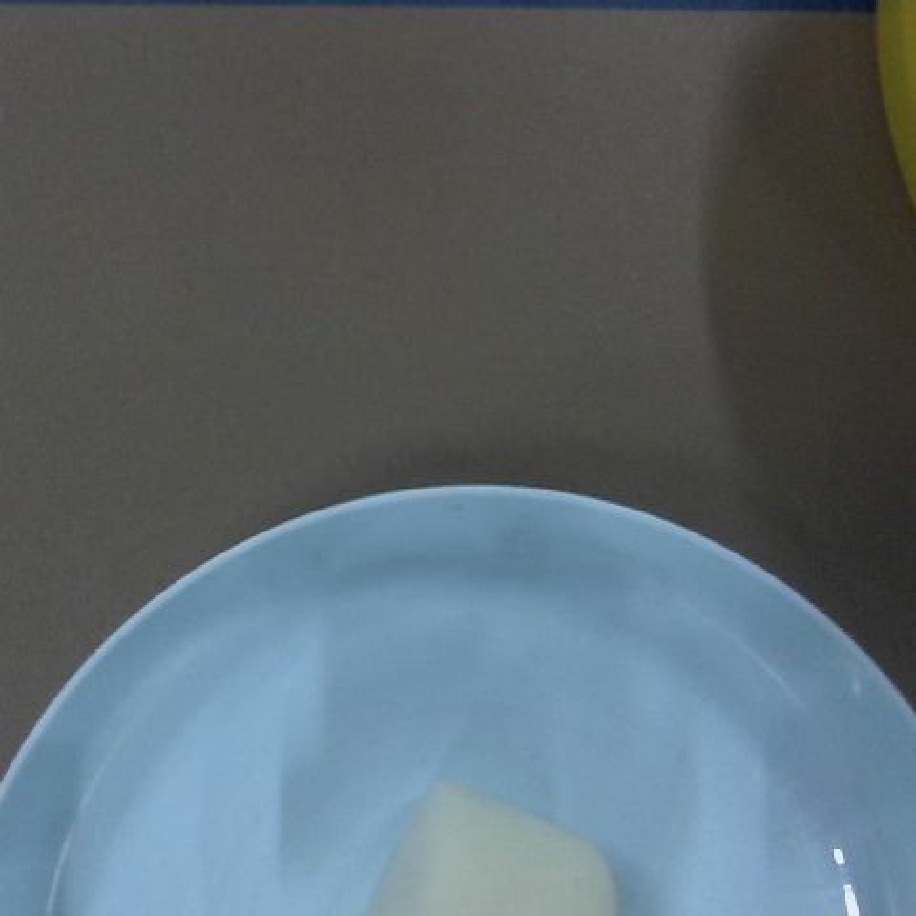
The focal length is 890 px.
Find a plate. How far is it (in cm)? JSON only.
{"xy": [560, 653], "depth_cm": 17.1}
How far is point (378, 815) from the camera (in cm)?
16.9
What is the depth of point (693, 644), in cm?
16.7
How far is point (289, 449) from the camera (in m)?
0.180
